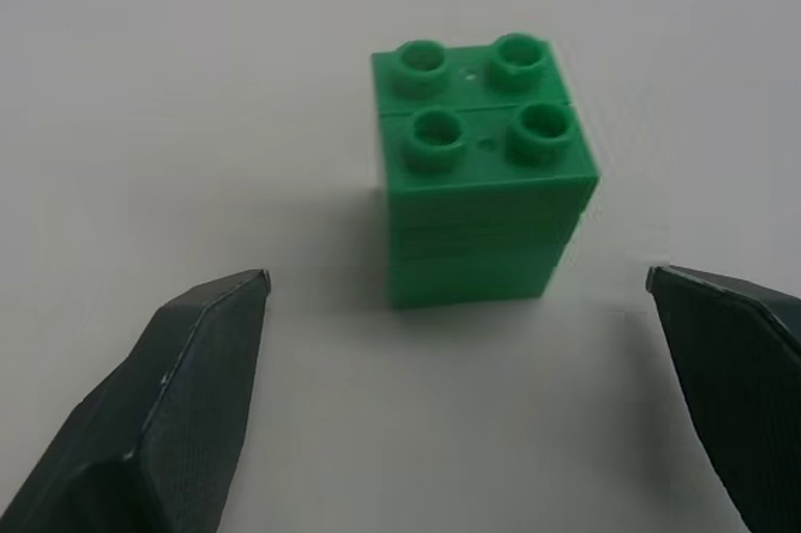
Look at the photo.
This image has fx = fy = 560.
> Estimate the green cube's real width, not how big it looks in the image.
~0.032 m
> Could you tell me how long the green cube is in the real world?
~0.048 m
